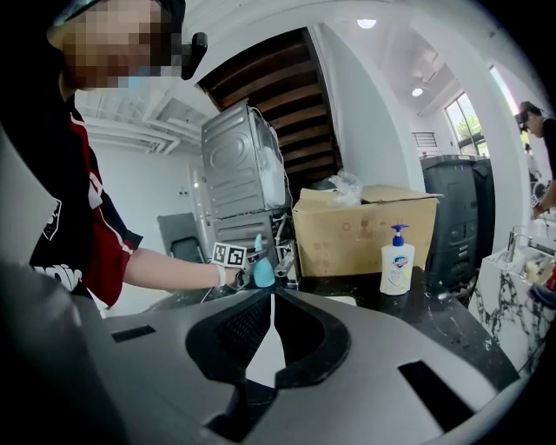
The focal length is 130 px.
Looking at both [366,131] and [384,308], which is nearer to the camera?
[384,308]

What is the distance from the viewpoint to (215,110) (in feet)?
4.476

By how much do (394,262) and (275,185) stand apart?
0.801 m

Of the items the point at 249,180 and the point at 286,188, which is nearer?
the point at 249,180

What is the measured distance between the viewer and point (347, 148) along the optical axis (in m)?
1.548

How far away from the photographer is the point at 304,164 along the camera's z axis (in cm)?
228.8

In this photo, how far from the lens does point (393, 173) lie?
0.619 m

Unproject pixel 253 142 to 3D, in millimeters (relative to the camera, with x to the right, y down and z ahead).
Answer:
(-162, -538, 799)

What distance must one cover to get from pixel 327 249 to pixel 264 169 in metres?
0.668

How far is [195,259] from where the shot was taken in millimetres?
1960

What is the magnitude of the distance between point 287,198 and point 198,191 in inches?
87.92

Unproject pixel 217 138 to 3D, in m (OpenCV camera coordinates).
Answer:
(-0.468, -0.653, 0.878)

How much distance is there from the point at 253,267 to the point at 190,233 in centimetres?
203.2

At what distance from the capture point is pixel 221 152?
0.883 meters

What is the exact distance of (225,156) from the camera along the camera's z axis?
0.875m

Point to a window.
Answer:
(460, 113)

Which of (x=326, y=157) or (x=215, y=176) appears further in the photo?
(x=326, y=157)

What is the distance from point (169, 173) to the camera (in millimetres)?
1898
